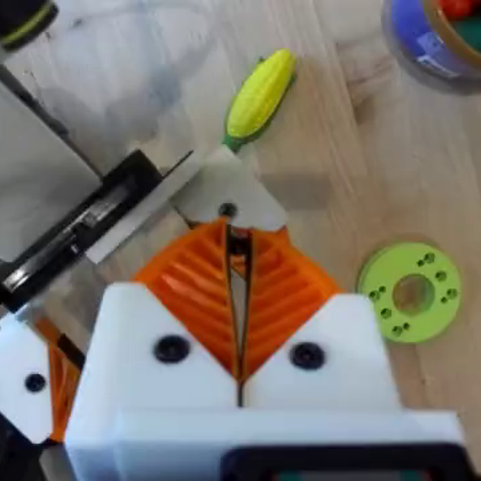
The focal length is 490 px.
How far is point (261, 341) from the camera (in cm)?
15.1
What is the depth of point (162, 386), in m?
0.123
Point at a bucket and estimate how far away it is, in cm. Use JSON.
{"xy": [421, 47], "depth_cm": 37.8}
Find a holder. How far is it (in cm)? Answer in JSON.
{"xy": [227, 205], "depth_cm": 25.2}
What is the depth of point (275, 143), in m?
0.426
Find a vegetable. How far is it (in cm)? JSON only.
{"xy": [261, 94], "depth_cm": 39.0}
